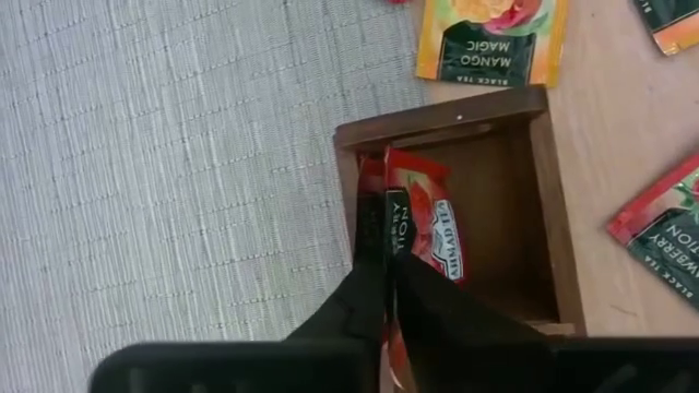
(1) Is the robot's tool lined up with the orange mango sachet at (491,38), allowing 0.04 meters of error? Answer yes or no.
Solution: No.
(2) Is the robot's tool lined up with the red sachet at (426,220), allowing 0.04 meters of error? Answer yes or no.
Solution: Yes.
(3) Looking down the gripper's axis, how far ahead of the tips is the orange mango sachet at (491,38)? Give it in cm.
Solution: 8.6
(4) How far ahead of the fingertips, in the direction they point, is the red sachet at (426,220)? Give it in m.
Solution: 0.015
